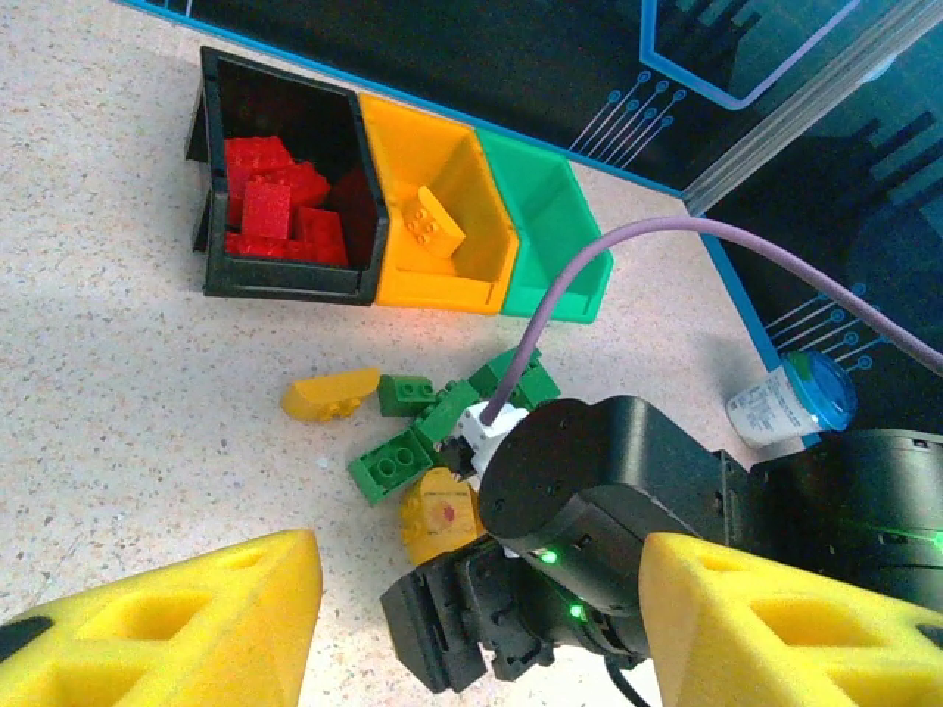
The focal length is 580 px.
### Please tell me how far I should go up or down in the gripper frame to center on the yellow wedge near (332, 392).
12.3 centimetres down

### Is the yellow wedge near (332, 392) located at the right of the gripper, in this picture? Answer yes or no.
No

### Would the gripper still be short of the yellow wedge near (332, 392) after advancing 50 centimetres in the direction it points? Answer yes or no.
No

